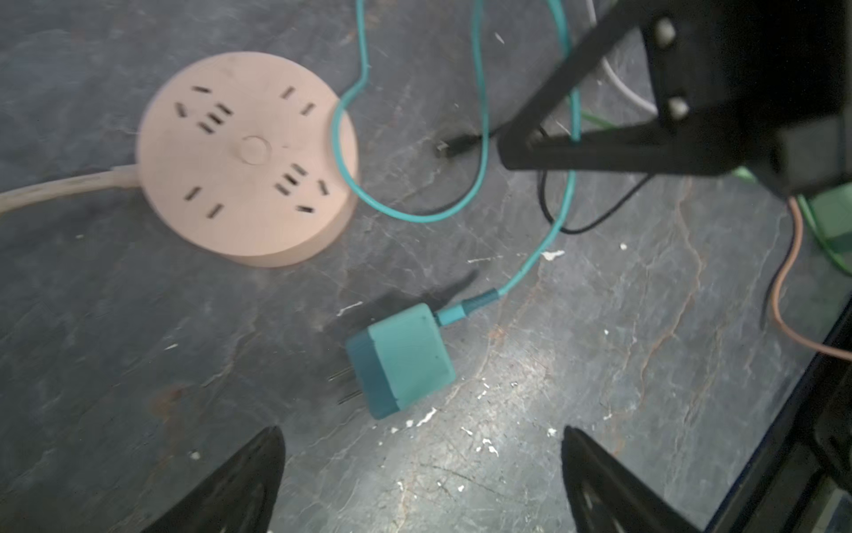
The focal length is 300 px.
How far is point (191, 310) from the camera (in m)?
0.159
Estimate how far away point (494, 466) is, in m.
0.174
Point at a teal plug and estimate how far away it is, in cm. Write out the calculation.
Position in the image: (397, 352)
Endpoints: (357, 379), (443, 343)
Size in pixels = sqrt((443 - 357)**2 + (379 - 343)**2) = 93 px
Actual size ~ 4.5 cm
Distance from the camera = focal length * actual size / size in pixels = 300 * 4.5 / 93 = 14.5 cm
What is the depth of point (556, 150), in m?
0.124
